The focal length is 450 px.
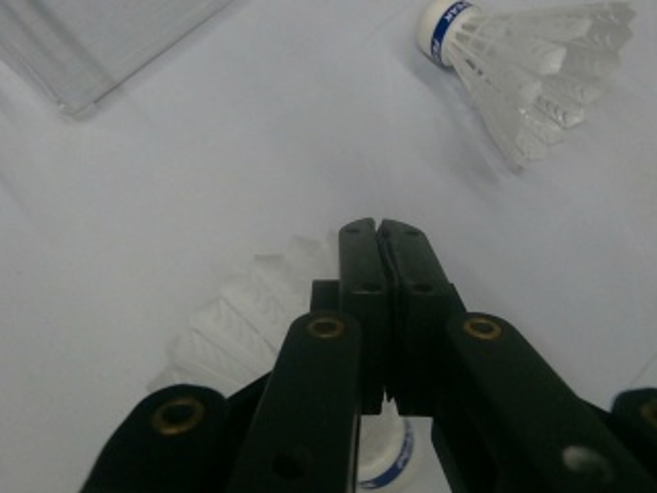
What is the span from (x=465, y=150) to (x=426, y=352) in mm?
135

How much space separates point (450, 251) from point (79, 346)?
0.153 m

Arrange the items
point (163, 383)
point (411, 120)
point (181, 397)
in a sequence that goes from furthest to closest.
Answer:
point (411, 120) > point (163, 383) > point (181, 397)

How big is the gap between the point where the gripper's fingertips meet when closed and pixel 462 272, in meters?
0.079

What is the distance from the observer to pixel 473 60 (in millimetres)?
173

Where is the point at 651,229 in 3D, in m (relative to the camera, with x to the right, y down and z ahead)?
(0.134, -0.007, 0.179)

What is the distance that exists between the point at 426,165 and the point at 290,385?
0.150m

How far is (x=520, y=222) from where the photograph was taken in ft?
0.599

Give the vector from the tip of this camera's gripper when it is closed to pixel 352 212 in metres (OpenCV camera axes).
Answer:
(-0.002, -0.021, 0.076)

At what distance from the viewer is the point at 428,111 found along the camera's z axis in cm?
19.9

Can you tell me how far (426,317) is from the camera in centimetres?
7.9

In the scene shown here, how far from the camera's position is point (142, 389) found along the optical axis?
0.173m

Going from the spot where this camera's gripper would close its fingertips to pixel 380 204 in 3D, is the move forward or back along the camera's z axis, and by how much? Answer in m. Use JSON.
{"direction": "forward", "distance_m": 0.076}

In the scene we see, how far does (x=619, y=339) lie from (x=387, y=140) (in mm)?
123

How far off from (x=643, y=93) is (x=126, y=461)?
24.0 cm

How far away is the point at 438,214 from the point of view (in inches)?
7.31

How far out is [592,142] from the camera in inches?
7.51

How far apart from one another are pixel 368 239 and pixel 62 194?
15.8cm

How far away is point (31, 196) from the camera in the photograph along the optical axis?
0.652ft

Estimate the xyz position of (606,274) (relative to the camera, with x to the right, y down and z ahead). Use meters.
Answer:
(0.112, 0.011, 0.175)

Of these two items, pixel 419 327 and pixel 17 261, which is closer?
pixel 419 327

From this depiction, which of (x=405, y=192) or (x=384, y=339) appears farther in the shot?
(x=405, y=192)

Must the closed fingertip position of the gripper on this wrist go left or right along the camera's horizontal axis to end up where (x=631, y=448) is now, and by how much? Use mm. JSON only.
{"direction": "right", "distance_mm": 26}

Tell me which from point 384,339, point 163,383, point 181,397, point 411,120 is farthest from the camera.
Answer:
point 411,120

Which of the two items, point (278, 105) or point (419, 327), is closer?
point (419, 327)

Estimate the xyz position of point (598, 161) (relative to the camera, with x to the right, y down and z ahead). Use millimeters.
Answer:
(117, -37, 188)

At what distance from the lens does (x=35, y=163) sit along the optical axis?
0.203 m
